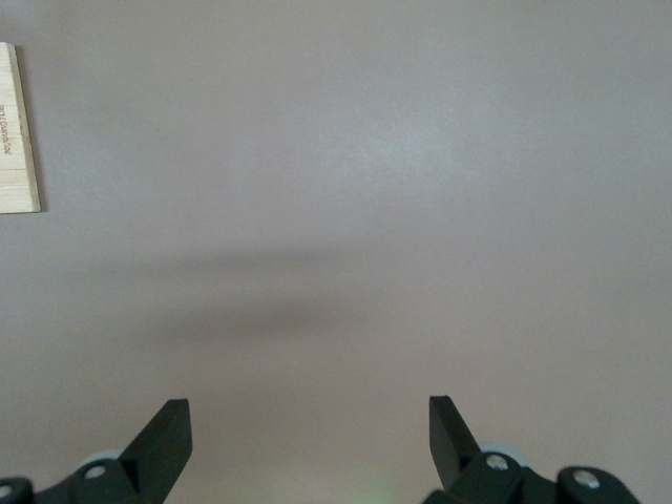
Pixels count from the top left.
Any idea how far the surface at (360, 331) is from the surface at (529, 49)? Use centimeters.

Roughly 48.7 centimeters.

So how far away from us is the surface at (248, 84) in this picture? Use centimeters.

59.0 centimeters, roughly.

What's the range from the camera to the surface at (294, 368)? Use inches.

Roughly 25.9 inches.

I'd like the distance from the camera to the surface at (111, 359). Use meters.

The surface at (111, 359) sits about 0.656 meters away.

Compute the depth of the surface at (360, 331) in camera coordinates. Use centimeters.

64.9 centimeters or so.

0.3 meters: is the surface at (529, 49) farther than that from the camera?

yes

